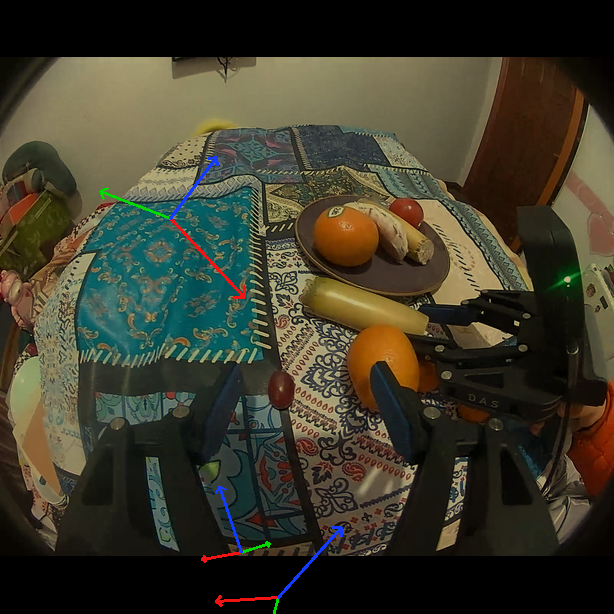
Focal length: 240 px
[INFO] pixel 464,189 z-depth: 65.7in.
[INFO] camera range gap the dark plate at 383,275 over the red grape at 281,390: 3.3in.
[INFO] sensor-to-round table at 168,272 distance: 8.5in.
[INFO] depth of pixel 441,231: 12.5in.
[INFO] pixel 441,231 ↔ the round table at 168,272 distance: 15.0in.
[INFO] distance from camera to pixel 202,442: 2.4in.
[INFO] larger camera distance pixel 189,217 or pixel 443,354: Pixel 189,217.
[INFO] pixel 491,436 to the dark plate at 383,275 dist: 8.1in.
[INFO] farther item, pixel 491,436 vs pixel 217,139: Pixel 217,139.
